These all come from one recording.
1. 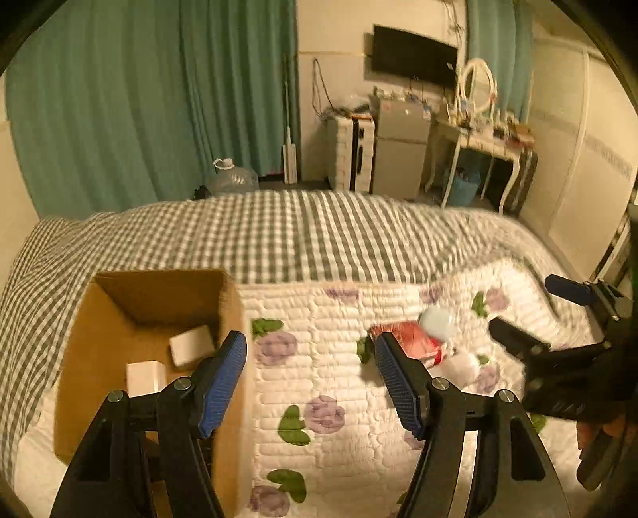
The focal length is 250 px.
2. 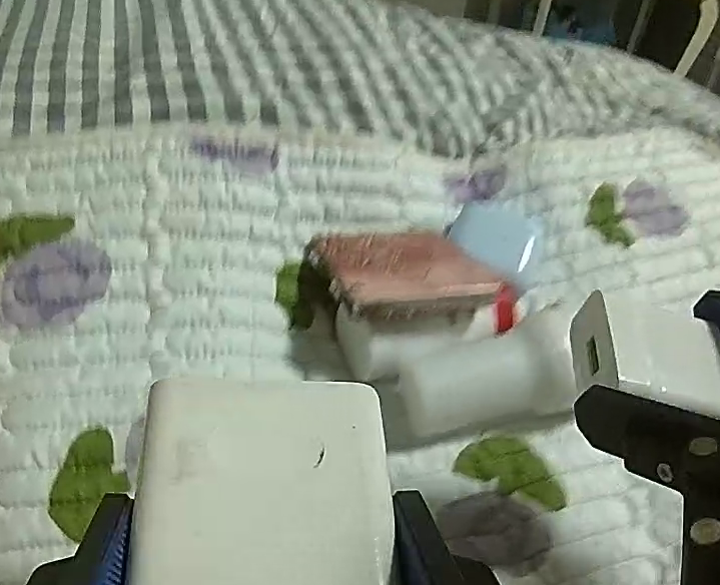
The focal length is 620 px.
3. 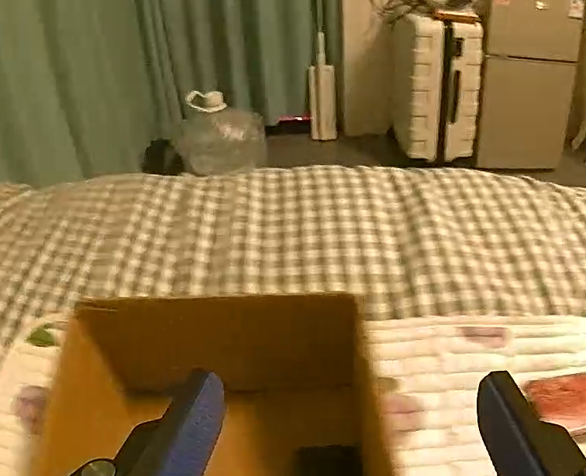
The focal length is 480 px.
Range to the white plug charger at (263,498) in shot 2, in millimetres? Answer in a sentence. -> I'd say 104 mm.
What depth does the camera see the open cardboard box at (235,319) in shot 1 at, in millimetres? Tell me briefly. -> Around 197 mm.
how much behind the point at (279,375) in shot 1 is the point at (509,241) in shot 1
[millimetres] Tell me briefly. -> Close to 123 mm.
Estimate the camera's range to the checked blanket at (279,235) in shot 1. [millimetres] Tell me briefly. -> Estimated at 369 mm.
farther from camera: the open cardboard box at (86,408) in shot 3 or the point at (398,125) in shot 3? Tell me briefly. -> The point at (398,125) in shot 3, I'd say.
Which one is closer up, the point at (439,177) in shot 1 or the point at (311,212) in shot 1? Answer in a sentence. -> It's the point at (311,212) in shot 1.
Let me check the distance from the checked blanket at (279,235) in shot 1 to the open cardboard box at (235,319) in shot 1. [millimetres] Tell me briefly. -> Close to 197 mm.
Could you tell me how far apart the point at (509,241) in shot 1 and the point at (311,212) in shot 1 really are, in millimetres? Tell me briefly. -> Best guess: 413 mm.
